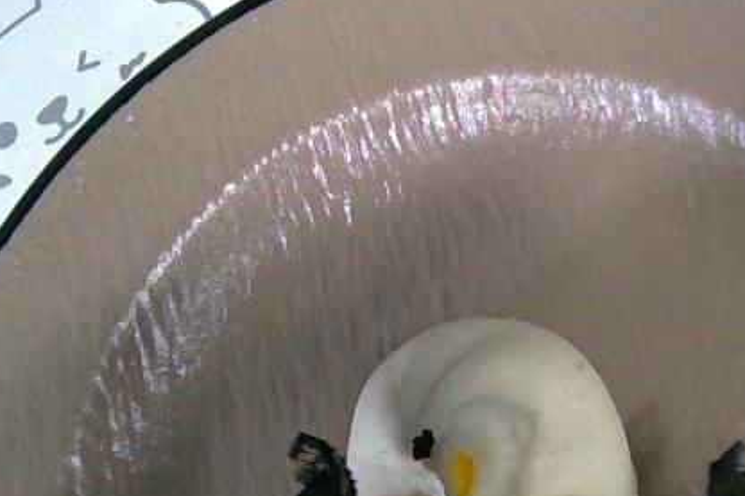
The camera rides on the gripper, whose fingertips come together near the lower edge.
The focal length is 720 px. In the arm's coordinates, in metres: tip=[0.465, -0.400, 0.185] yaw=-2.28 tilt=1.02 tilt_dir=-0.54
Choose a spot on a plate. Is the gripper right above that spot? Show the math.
Plate: pixel (706, 153)
Spot straight below the gripper: (521, 484)
Gap right in the picture ≈ 0.035 m
Gap up in the picture ≈ 0.063 m
Picture right, in the arm's axes = (cos(yaw), sin(yaw)) = (cos(-2.28), sin(-2.28)) = (-0.651, -0.759)
Picture up, in the arm's axes = (-sin(yaw), cos(yaw)) = (0.759, -0.651)
Move = gap right × picture right + gap up × picture up = 0.035 × (-0.651, -0.759) + 0.063 × (0.759, -0.651) = (0.025, -0.068) m
New position = tip + move = (0.465, -0.400) + (0.025, -0.068) = (0.490, -0.468) m
Distance to move = √(0.025² + (-0.068)²) = 0.072 m
Lined up (within 0.02 m)? 0.072 ≥ 0.02, so no
